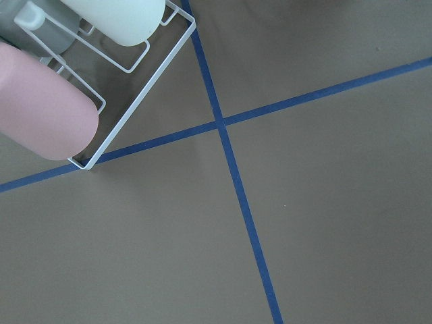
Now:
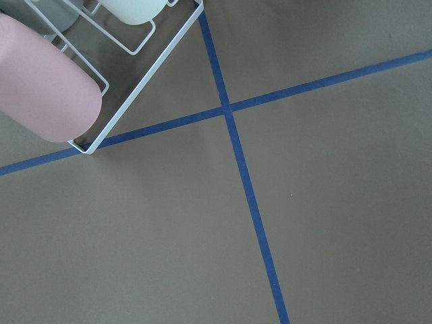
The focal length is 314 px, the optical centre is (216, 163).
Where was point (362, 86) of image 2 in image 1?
[351, 98]
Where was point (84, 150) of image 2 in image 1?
[83, 166]
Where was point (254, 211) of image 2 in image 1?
[248, 222]
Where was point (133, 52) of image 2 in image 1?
[128, 70]
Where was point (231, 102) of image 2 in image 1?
[224, 116]
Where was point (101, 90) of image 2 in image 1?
[98, 108]
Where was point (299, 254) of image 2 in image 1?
[293, 264]
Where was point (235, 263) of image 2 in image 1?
[231, 274]
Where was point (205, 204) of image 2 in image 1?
[201, 216]
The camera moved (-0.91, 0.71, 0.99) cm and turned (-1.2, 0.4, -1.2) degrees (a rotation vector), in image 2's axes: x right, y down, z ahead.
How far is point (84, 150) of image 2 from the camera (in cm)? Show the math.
Same point in image 1: (83, 166)
Lens distortion: small
With the camera's turn undone = (83, 166) rotated by (1.2, -0.4, 1.2) degrees = (80, 157)
Shift in y = 157 - 150 = 7 px, too small to triangulate
Estimated depth ≈ 37.1 cm
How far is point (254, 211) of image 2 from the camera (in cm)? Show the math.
Same point in image 1: (248, 222)
Lens distortion: small
With the camera's turn undone = (248, 222) rotated by (1.2, -0.4, 1.2) degrees = (245, 216)
Shift in x = 245 - 254 = -9 px, too small to triangulate
Estimated depth ≈ 35.7 cm
